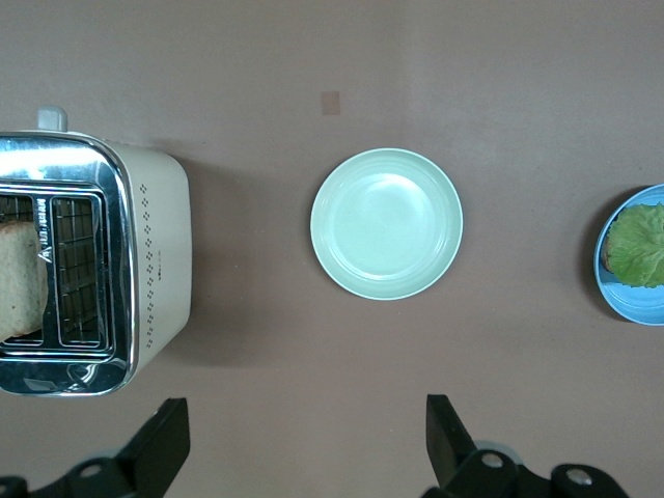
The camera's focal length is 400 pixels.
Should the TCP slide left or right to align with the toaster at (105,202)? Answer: left
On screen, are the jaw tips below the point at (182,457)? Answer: no
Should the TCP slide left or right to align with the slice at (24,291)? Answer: left
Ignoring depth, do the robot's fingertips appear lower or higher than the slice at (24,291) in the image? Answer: lower
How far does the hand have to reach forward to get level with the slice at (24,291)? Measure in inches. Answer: 8.0
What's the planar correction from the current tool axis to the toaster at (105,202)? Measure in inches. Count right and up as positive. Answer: -7.6, 3.5
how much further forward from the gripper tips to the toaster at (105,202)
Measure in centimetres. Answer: 19.8
